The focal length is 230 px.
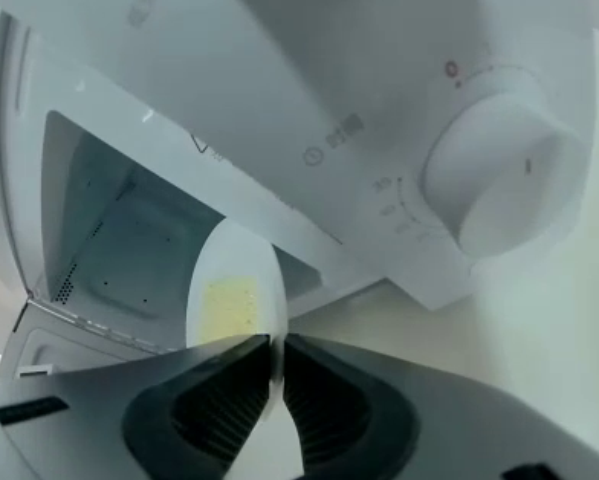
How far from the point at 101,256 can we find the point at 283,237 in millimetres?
326

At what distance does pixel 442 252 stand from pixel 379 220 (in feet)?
0.12

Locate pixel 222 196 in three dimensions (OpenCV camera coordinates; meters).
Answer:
(-0.032, -0.018, 0.093)

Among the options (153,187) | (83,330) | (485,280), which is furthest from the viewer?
(153,187)

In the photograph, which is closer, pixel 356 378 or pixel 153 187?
pixel 356 378

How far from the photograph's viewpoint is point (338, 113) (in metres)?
0.04

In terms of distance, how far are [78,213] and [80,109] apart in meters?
0.26

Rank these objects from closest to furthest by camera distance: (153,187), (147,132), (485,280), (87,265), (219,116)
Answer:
(219,116) → (147,132) → (485,280) → (87,265) → (153,187)

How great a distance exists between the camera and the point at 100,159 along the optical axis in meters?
0.22

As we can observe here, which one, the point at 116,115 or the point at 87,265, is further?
the point at 87,265

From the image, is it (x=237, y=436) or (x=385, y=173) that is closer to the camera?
(x=385, y=173)

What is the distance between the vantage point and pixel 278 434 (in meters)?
0.18

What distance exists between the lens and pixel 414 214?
64 mm

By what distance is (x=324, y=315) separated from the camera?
0.692ft

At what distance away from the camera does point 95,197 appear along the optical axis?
25.3 cm

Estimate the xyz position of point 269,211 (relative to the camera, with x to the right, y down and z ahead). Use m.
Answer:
(-0.013, -0.013, 0.102)

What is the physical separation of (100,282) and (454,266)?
1.283ft

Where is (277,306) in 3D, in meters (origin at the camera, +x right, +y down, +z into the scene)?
(-0.011, 0.034, 0.114)

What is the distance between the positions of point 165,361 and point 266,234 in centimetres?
7.8

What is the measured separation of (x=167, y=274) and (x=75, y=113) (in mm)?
352

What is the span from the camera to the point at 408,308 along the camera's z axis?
161 millimetres

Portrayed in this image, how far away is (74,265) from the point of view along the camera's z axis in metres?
0.23

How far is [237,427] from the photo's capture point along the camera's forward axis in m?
0.08
